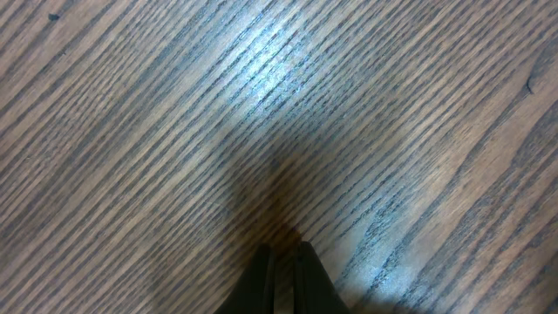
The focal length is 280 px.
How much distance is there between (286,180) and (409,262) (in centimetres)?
5.1

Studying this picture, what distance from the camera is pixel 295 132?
0.095m

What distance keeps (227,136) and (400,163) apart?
5.9 centimetres

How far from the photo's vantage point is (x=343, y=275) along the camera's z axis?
98 mm

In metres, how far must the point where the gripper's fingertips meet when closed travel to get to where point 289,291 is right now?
0.015

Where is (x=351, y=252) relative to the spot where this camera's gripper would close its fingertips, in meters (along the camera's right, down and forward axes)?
(0.026, -0.001, 0.002)

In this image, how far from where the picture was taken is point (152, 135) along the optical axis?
0.097 m

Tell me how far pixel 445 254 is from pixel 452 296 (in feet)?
0.050

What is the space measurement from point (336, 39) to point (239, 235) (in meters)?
0.074

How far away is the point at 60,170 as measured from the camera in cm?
9.9

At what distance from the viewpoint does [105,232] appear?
0.330ft

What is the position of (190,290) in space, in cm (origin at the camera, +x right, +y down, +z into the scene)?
(-3.2, 4.8, 10.1)

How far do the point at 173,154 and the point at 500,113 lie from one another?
0.110 meters

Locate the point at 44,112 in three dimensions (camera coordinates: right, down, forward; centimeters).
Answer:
(-8.3, -1.6, 9.8)

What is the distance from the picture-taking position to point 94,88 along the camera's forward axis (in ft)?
0.317

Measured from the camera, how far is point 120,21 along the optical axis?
95mm

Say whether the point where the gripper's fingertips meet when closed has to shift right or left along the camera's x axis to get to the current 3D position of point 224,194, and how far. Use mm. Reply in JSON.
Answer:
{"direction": "left", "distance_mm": 18}

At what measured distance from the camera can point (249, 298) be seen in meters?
0.063

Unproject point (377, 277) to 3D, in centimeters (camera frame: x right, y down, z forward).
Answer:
(3.4, 4.2, 9.8)

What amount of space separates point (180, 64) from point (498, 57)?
104mm

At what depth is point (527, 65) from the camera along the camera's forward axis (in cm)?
9.1
